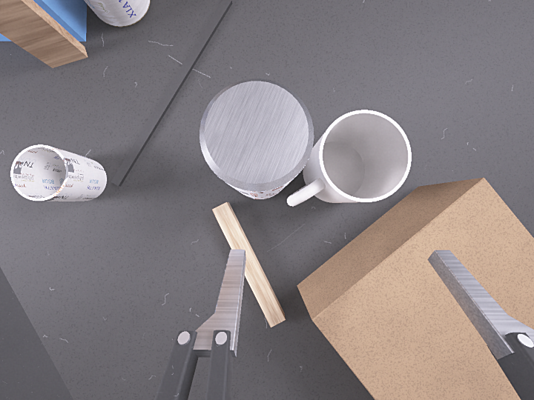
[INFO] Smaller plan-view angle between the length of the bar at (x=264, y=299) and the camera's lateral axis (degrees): 63°
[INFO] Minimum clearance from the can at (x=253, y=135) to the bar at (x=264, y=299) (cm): 1.8 centimeters
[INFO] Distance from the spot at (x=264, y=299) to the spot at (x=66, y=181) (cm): 21.6 centimeters
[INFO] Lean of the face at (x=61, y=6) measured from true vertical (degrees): 0°
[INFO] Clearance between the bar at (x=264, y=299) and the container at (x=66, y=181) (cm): 12.4 centimeters
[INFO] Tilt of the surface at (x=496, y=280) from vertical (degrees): 90°
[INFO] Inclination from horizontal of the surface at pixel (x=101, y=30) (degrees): 0°
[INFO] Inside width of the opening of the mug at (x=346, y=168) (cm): 6.9 centimeters
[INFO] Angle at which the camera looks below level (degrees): 88°
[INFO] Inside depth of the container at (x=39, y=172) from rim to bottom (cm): 4.1 centimeters
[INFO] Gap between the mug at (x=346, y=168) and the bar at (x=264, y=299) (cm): 5.8 centimeters
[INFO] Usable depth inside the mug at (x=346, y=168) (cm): 7.0 centimeters
